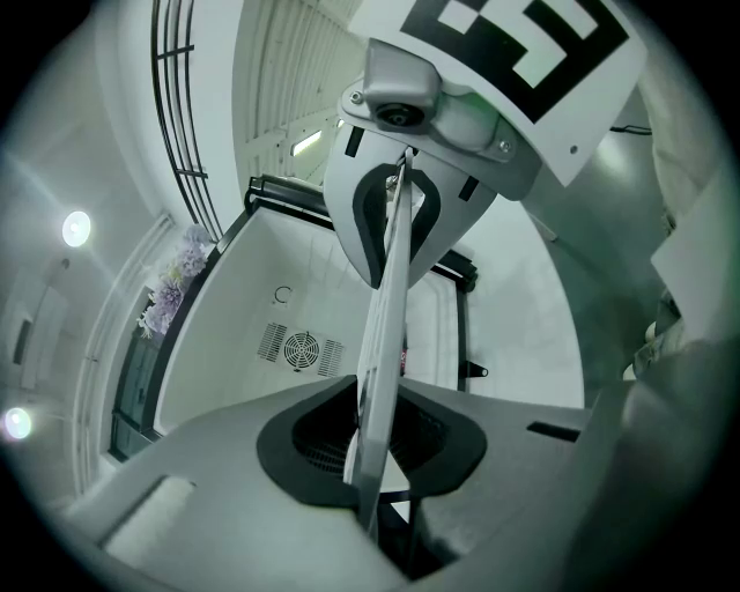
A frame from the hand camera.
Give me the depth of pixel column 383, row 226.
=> 12.5 centimeters.
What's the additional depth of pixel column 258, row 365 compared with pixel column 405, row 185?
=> 21.6 centimeters.
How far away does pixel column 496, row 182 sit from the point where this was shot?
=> 6.6 centimeters.
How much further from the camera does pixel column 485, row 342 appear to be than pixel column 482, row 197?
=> 19.6 centimeters.
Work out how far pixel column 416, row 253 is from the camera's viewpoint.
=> 10.9 centimeters.
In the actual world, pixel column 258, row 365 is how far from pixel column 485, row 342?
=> 46.5 centimeters.
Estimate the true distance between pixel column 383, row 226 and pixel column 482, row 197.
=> 7.0 centimeters.
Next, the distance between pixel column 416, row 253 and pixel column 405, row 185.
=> 5.8 centimeters.
